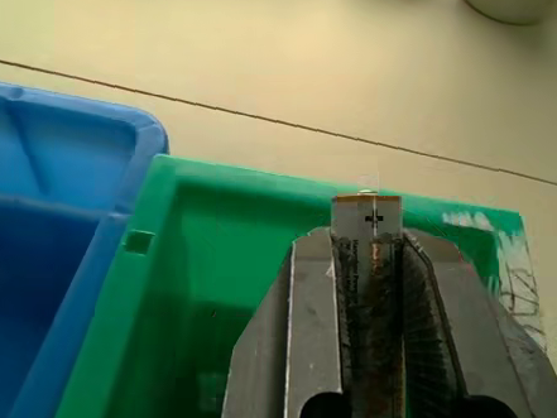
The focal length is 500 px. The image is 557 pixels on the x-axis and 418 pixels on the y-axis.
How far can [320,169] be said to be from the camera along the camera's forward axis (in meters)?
0.259

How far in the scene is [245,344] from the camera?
65 millimetres

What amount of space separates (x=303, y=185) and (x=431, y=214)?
1.55 inches

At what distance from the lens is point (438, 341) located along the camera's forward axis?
0.064 meters

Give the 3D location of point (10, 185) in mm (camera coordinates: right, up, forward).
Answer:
(-112, 10, 211)

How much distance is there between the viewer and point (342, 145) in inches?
10.72

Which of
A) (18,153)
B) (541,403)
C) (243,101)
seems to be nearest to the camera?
(541,403)

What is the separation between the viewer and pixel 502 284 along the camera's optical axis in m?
0.138

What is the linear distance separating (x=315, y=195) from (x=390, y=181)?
0.122 metres

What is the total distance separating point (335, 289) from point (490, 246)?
3.73 inches

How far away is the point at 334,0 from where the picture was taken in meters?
0.362

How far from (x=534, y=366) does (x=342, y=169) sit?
8.05 inches

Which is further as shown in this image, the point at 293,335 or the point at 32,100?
the point at 32,100

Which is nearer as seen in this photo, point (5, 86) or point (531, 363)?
point (531, 363)

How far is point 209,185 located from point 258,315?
85 mm

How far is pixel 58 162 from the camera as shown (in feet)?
0.649

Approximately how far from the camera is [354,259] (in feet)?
0.303

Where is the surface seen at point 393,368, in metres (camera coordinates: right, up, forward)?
(0.021, -0.029, 0.091)

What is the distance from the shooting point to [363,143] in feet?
0.901

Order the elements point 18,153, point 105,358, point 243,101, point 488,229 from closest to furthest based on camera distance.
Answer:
point 105,358, point 488,229, point 18,153, point 243,101

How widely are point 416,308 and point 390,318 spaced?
0.013 m

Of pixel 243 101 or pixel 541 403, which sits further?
pixel 243 101

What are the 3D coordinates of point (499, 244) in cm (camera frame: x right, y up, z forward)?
(6.6, -1.1, 14.6)
